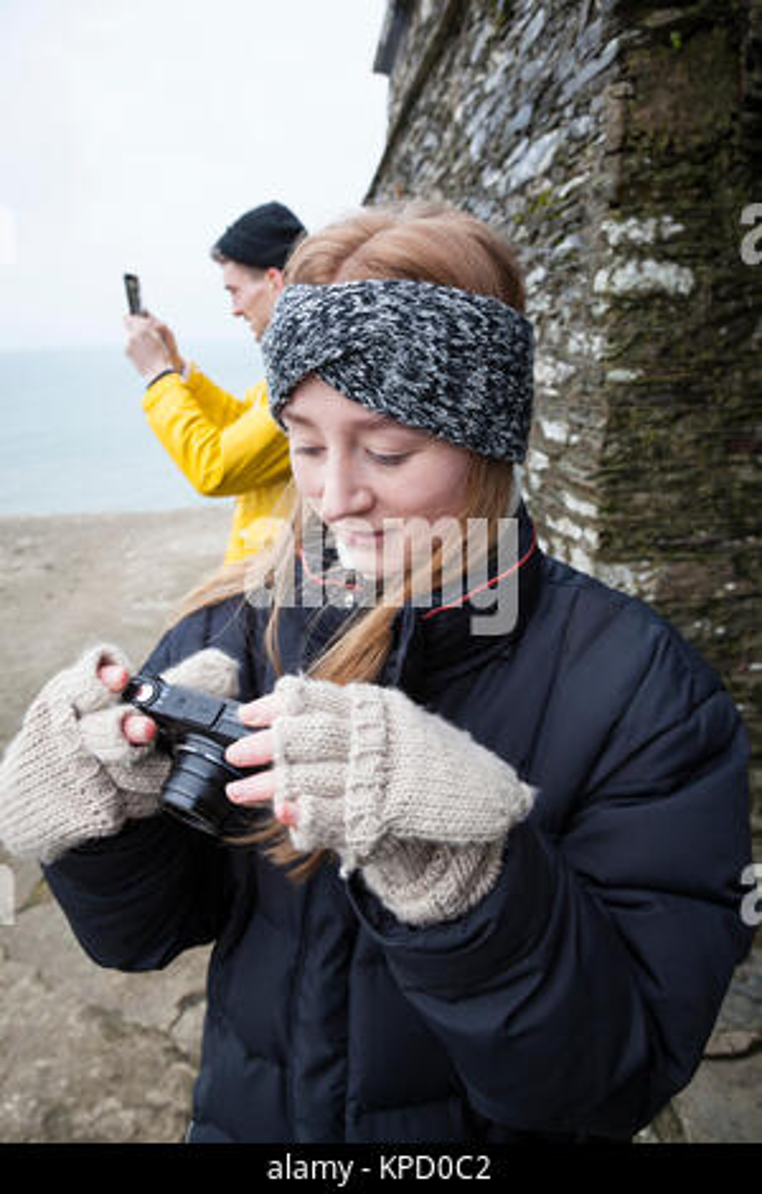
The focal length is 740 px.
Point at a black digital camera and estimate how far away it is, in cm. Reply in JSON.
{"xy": [196, 753], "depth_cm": 46.8}
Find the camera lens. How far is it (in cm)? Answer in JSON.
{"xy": [201, 788], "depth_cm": 45.9}
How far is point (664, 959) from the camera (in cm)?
46.4
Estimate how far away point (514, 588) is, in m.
0.554
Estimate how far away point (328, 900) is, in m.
0.556
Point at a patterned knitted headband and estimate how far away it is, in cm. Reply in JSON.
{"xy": [410, 359], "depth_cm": 51.3}
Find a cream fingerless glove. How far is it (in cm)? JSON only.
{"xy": [394, 793], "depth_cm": 38.1}
